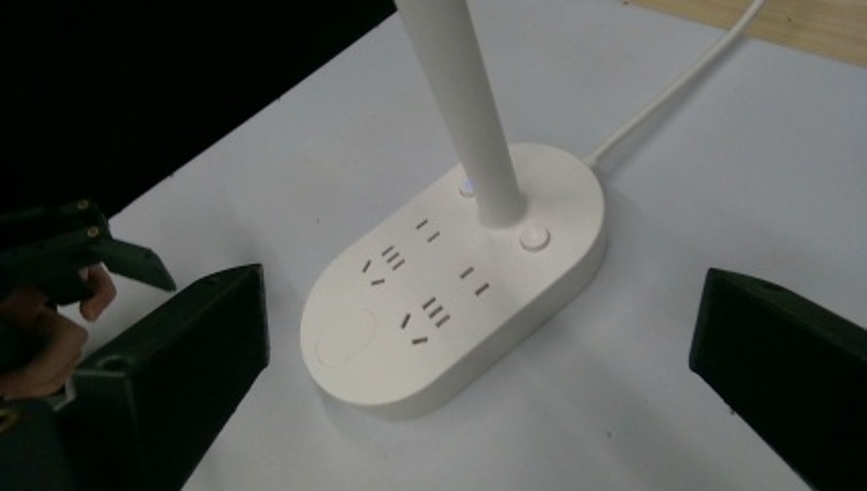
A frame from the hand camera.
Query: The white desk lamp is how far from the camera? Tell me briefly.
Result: Seen from the camera, the white desk lamp lies at a depth of 22.3 cm.
